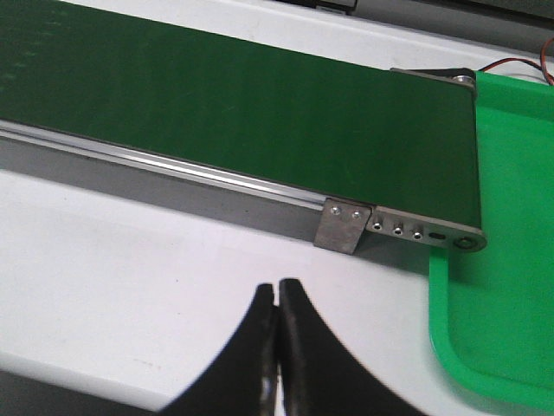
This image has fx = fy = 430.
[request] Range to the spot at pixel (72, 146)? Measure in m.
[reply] Around 0.32 m.
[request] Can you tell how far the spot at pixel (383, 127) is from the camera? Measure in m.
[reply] About 0.34 m from the camera.
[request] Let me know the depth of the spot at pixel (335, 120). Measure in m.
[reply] The depth is 0.35 m.
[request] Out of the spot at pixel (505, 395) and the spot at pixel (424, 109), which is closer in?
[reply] The spot at pixel (505, 395) is nearer.
